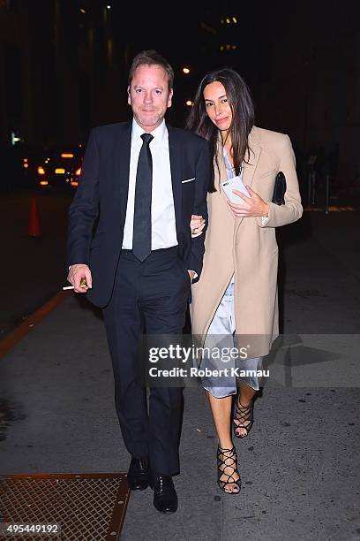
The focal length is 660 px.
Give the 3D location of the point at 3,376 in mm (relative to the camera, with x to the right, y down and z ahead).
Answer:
(-1431, 853, 5375)

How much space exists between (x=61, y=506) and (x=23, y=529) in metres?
0.25

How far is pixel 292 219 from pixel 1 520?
2.09m

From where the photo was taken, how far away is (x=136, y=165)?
10.3 feet

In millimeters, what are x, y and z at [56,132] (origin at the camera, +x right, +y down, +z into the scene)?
(-8224, -9160, 44094)

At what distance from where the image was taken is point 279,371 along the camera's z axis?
18.1 feet

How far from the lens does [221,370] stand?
351 centimetres

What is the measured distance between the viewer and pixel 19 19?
1496 inches

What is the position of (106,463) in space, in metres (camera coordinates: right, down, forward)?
(-0.42, 1.11, 3.82)

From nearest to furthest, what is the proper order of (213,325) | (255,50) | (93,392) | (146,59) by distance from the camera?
(146,59)
(213,325)
(93,392)
(255,50)

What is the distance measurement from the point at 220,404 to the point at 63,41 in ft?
149

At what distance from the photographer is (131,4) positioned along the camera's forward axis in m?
60.9

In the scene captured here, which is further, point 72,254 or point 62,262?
point 62,262

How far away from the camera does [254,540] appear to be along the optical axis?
3043 millimetres

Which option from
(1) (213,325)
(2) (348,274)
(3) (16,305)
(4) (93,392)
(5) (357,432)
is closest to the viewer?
(1) (213,325)

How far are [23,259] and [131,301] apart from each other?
27.2 ft

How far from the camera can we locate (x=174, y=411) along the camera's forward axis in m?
3.33

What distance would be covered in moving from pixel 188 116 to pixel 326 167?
1511 cm

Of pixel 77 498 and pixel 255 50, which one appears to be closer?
pixel 77 498

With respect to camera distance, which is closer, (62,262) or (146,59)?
(146,59)

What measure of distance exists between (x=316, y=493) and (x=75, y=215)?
1890 millimetres

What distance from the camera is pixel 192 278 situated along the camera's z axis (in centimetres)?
333

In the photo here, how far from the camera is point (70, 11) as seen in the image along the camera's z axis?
4631 cm
